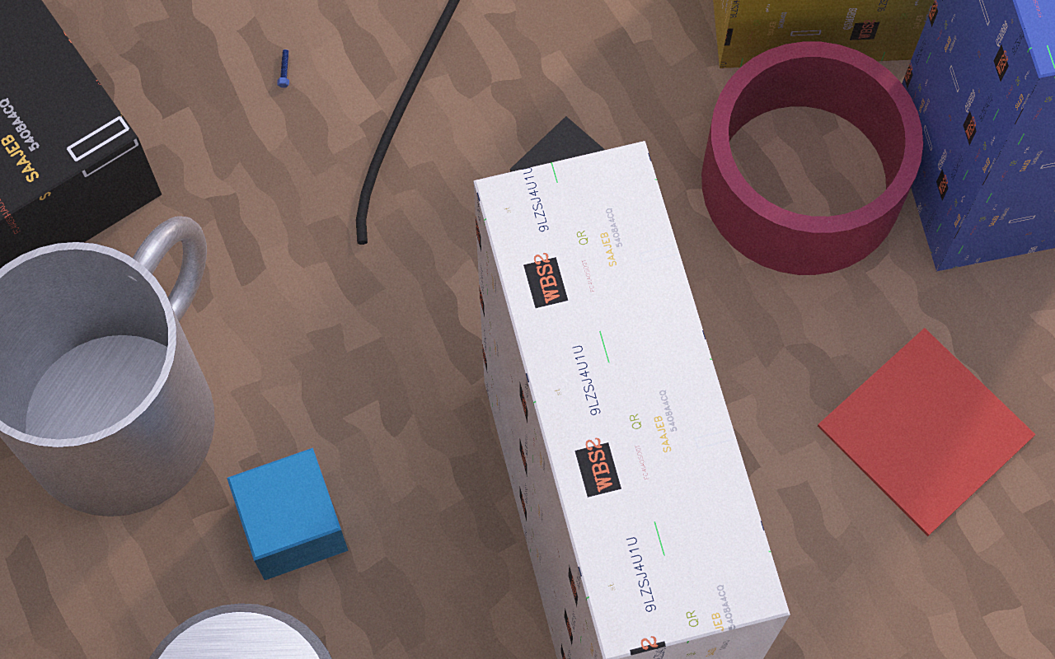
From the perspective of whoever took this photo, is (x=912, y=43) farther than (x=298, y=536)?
Yes

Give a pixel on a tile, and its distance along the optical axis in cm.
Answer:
(926,431), 85.0 cm

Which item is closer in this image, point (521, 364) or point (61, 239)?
point (521, 364)

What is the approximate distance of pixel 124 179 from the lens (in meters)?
0.86

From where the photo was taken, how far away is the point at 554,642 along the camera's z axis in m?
0.81

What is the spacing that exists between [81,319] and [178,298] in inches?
1.64

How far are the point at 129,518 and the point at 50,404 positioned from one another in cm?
6.2

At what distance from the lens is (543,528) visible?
720 millimetres

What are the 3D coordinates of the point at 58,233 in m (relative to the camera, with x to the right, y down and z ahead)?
(-0.204, -0.042, 0.860)

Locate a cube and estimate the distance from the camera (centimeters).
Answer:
(287, 514), 80.1 centimeters

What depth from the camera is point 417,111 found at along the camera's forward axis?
0.91 metres

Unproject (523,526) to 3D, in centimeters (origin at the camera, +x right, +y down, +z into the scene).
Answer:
(-0.2, 8.3, 82.8)

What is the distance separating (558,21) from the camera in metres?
0.92

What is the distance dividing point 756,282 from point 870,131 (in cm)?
8.9

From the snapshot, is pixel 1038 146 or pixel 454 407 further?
pixel 454 407

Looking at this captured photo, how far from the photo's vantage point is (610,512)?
0.62 meters

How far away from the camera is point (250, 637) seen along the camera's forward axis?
710 mm

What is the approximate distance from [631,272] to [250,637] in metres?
0.20

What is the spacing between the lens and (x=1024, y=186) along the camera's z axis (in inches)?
31.58
